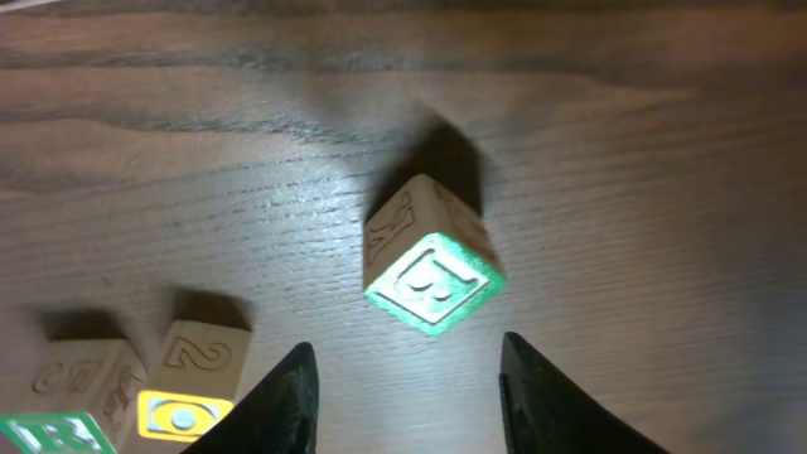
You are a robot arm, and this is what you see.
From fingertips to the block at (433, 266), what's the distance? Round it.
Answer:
3 cm.
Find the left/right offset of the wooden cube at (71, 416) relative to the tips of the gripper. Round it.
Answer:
Left: 11 cm.
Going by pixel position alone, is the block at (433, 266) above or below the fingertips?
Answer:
Above.
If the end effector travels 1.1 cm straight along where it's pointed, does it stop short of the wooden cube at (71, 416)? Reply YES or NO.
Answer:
YES.
